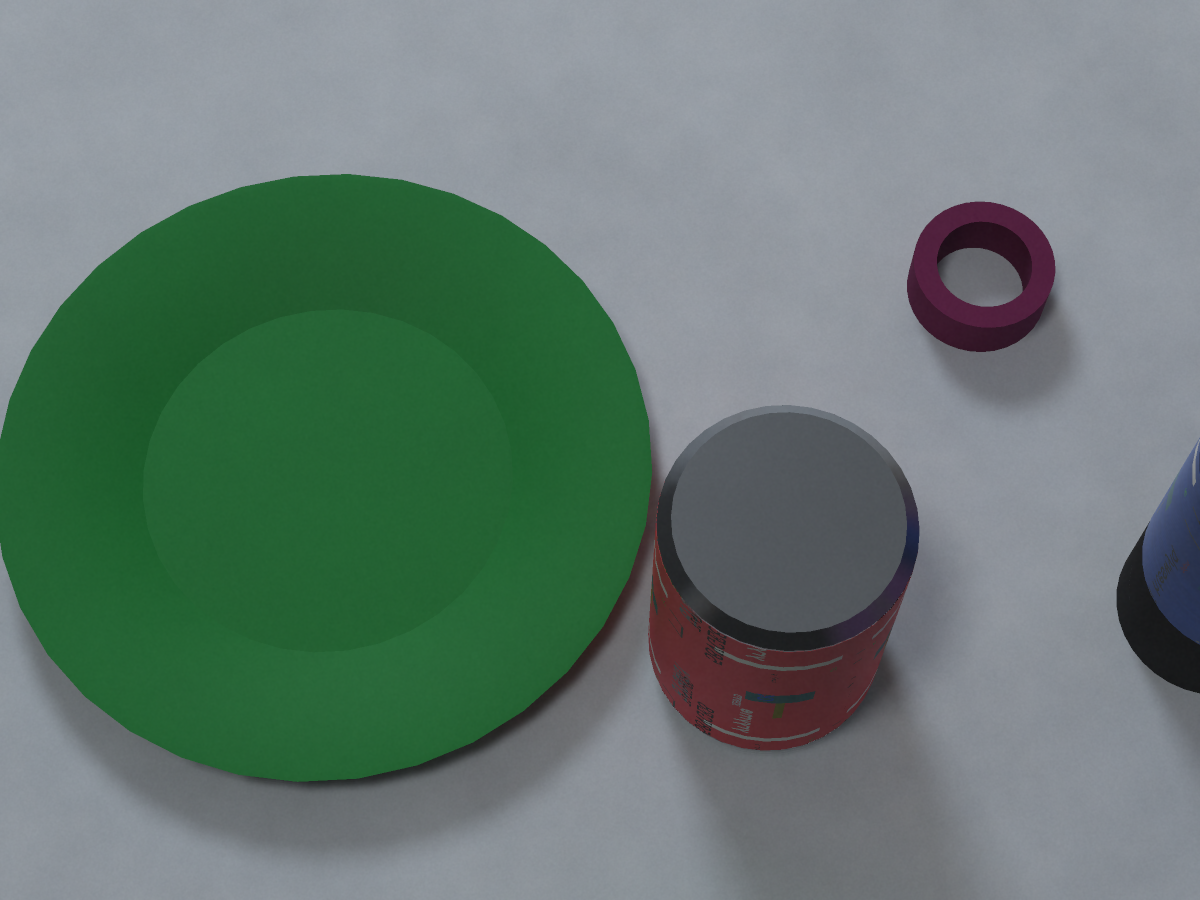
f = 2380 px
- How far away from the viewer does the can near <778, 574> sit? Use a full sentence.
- From the look of it, the can near <778, 574> is 660 millimeters from the camera.
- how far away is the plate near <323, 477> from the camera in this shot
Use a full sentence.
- In camera coordinates, the plate near <323, 477> has a depth of 785 millimeters.
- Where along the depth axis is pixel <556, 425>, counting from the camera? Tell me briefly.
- Along the camera's viewing axis, pixel <556, 425> is 786 millimeters out.
